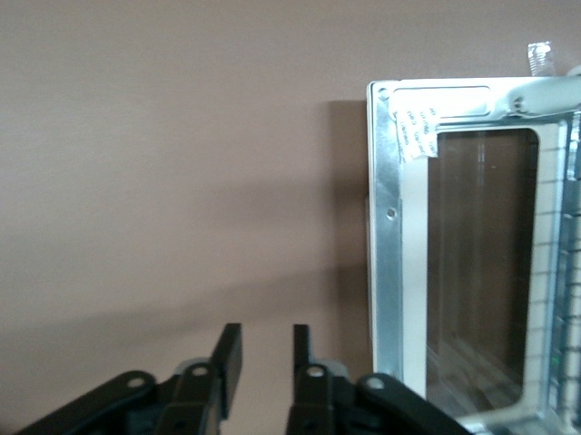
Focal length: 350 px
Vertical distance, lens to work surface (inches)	10
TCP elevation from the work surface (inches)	4
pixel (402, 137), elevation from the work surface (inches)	2
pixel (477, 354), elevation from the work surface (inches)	0
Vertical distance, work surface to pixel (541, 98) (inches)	2
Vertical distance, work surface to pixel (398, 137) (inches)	2
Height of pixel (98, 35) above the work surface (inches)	0
